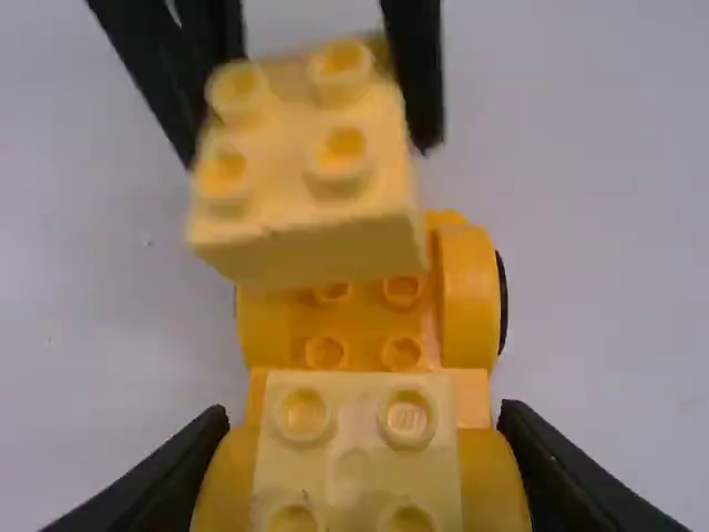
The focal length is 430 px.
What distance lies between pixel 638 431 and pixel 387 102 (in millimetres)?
97

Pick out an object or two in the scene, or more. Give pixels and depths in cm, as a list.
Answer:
- pale yellow four-stud block (355, 454): 7.1 cm

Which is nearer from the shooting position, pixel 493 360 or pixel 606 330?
pixel 493 360

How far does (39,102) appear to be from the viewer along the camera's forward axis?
17.4 cm

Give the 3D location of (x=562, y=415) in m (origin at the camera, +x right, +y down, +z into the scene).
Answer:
(0.048, 0.035, 0.105)

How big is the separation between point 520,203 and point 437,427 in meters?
0.088

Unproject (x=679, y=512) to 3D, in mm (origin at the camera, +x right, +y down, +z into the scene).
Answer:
(69, 53, 94)

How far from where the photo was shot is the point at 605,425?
0.339 ft

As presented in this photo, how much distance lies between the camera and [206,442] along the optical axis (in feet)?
0.242

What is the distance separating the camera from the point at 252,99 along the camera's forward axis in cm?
6.7

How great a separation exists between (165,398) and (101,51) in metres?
0.162

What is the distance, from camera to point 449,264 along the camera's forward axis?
0.273ft

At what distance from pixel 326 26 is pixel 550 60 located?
9.3cm

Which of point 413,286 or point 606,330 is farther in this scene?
point 606,330

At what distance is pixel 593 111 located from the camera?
152 millimetres

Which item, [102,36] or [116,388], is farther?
[102,36]

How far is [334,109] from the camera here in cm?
6.5

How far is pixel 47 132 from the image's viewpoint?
165mm
